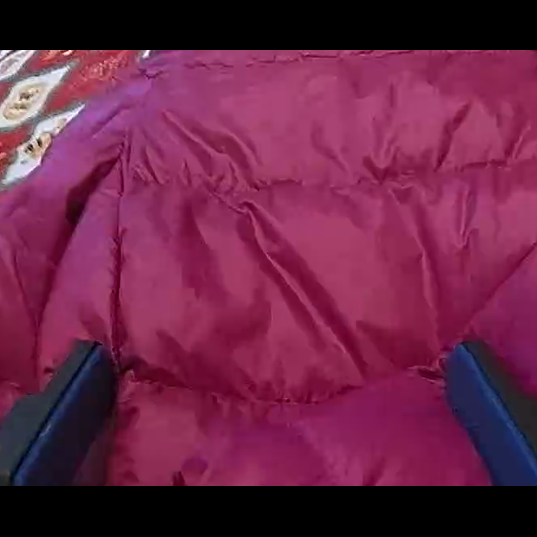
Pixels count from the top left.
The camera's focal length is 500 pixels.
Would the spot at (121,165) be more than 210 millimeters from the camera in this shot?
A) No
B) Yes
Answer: A
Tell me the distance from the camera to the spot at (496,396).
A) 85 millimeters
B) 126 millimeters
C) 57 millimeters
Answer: A
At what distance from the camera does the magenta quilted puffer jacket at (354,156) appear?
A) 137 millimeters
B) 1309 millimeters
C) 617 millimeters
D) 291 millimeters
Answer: A
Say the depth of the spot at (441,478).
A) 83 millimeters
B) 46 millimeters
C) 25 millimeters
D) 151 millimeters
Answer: A
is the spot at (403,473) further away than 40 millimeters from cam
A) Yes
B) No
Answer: A
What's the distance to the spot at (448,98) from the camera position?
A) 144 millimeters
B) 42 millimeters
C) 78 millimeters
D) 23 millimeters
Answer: A
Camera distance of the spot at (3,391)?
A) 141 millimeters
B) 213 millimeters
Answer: A
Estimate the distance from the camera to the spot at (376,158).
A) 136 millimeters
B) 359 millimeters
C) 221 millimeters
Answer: A
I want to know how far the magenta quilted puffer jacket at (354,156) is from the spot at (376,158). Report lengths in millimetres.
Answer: 6 millimeters
